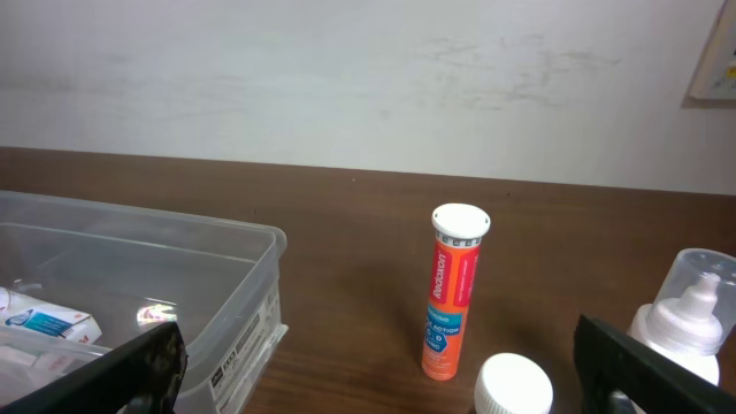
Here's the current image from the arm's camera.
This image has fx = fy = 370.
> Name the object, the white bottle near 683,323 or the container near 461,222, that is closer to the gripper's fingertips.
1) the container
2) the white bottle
1
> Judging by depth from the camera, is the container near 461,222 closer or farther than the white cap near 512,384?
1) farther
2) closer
1
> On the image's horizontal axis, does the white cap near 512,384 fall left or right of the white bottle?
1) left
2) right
1
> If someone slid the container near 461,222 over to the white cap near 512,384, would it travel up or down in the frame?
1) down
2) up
1
